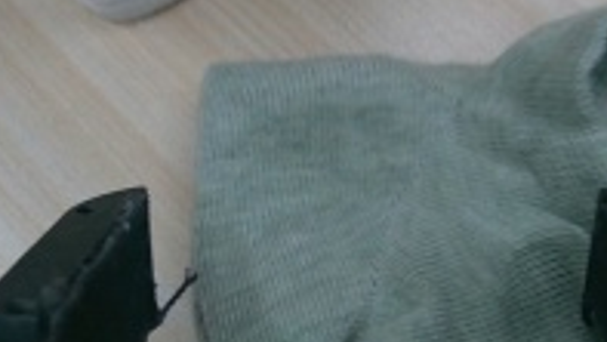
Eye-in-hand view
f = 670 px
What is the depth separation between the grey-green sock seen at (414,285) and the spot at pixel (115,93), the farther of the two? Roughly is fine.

4 centimeters

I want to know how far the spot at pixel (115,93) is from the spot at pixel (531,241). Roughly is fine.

10 centimeters

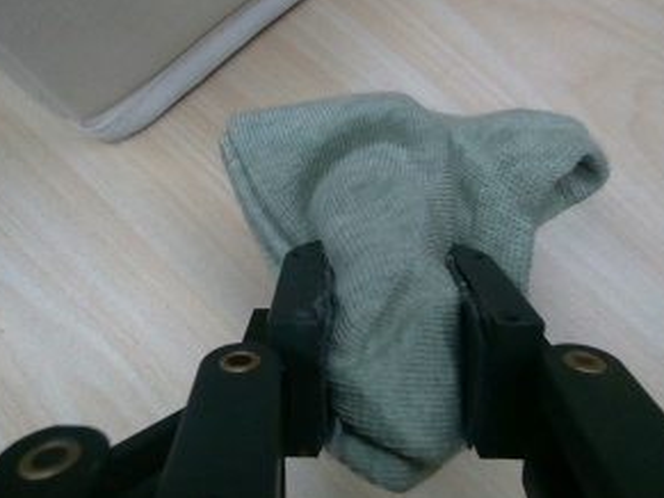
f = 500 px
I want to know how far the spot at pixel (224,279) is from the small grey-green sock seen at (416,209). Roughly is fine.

8 centimeters

